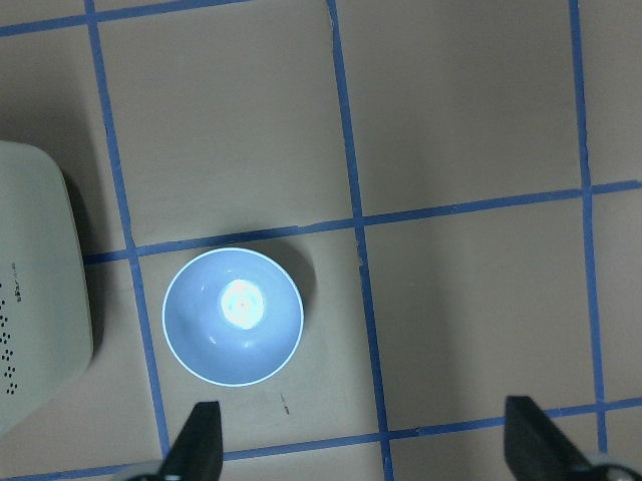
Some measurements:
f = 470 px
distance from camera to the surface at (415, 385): 50.2 cm
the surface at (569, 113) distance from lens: 47.3 cm
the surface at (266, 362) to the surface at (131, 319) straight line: 15.5 cm
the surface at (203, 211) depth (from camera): 48.4 cm
